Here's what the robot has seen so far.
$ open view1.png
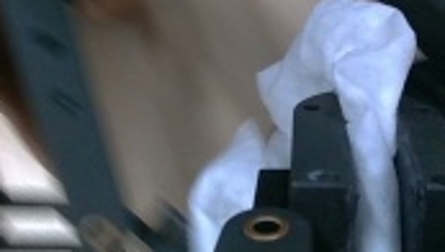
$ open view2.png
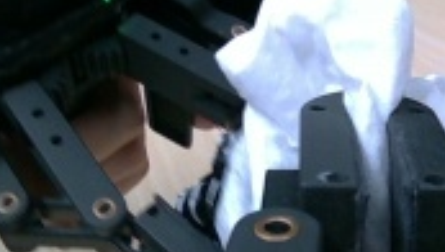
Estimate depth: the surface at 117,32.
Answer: About 17.5 cm
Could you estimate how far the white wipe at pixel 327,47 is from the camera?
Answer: About 10.4 cm
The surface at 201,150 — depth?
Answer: About 37.8 cm
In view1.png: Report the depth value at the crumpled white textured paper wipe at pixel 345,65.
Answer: About 8.5 cm
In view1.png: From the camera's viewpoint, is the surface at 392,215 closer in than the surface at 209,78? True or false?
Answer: True
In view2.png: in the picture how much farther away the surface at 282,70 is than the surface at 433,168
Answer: About 4.3 cm
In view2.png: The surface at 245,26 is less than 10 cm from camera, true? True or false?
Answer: False
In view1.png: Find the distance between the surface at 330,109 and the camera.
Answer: About 8.7 cm
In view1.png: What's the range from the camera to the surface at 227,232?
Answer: About 6.7 cm
